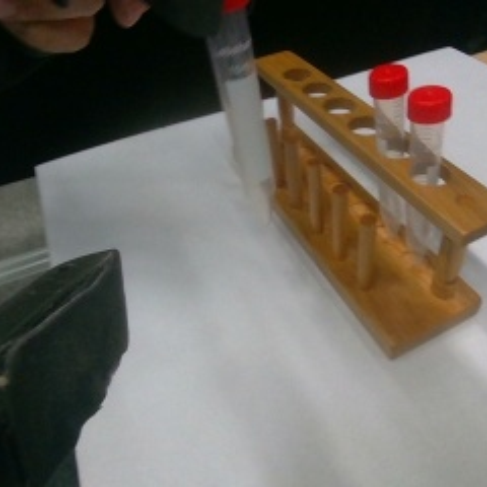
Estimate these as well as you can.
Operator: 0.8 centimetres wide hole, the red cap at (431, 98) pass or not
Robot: No.
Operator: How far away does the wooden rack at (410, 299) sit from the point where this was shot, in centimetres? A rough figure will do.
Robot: Roughly 27 centimetres.
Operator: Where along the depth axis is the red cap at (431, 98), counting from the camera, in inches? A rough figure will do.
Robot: Roughly 8 inches.
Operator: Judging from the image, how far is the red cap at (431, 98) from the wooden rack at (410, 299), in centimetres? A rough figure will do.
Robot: Roughly 12 centimetres.
